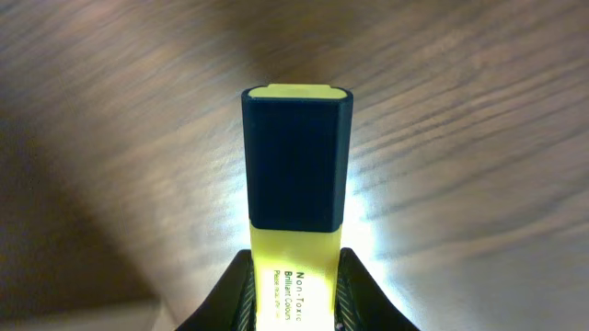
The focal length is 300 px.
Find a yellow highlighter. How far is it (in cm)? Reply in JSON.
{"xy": [297, 115], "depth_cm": 6.5}
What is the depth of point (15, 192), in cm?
15.7
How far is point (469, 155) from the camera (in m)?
0.138
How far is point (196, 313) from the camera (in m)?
0.060
